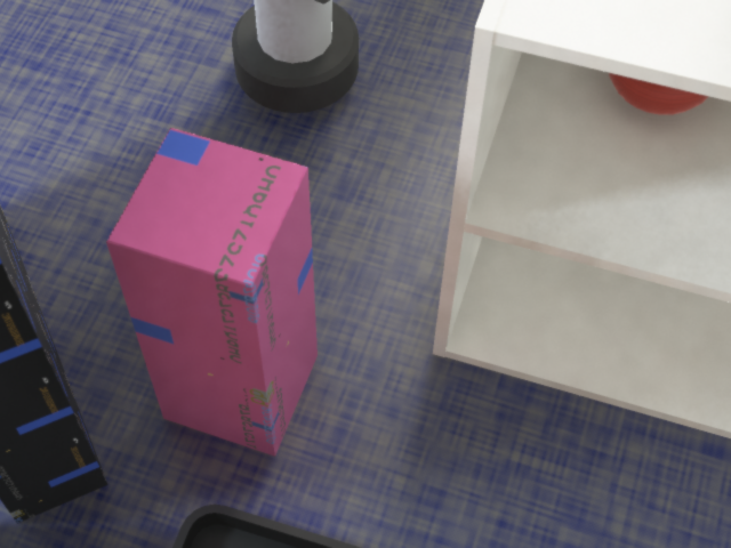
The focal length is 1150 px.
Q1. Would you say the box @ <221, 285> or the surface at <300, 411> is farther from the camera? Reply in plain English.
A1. Of the box @ <221, 285> and the surface at <300, 411>, the more distant from the viewpoint is the surface at <300, 411>.

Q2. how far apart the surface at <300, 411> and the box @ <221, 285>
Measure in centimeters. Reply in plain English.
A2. Between the surface at <300, 411> and the box @ <221, 285>, the distance is 19.0 centimetres.

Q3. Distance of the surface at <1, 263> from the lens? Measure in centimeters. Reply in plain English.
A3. The range from the camera to the surface at <1, 263> is 46.4 centimetres.

